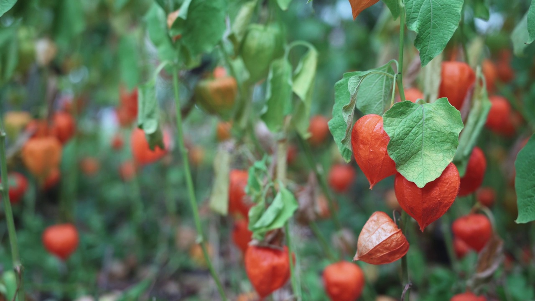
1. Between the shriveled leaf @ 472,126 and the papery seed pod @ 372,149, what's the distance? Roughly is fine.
approx. 14 cm
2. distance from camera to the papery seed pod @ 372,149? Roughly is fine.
approx. 38 cm
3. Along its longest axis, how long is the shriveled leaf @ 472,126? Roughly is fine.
approx. 9 cm
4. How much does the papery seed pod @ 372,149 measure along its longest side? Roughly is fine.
approx. 5 cm
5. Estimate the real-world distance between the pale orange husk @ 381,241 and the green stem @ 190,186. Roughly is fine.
approx. 21 cm
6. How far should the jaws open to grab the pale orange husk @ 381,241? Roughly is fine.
approx. 4 cm
